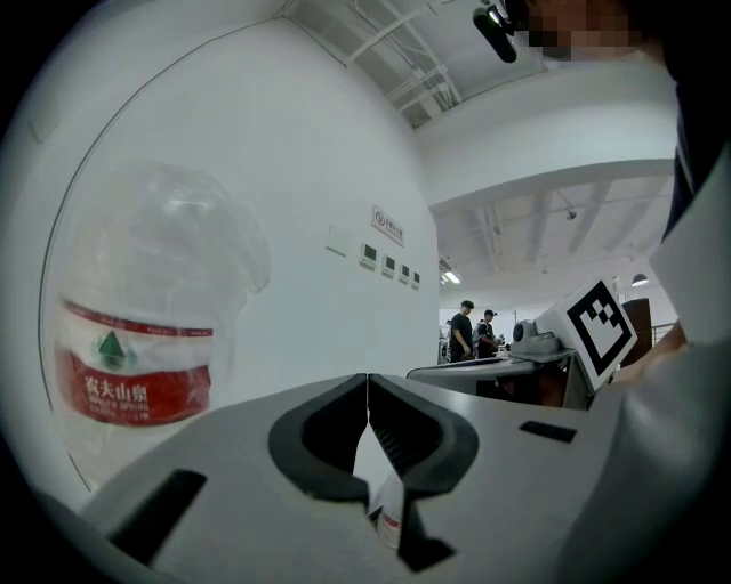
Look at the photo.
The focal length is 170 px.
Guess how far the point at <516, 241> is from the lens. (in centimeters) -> 354.8 cm
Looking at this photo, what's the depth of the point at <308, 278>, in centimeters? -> 48.3 cm
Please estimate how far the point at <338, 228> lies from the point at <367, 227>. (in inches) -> 6.2 in
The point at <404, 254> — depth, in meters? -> 0.900 m
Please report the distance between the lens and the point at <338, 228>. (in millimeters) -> 578 mm
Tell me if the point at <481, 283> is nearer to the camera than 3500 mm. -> nope
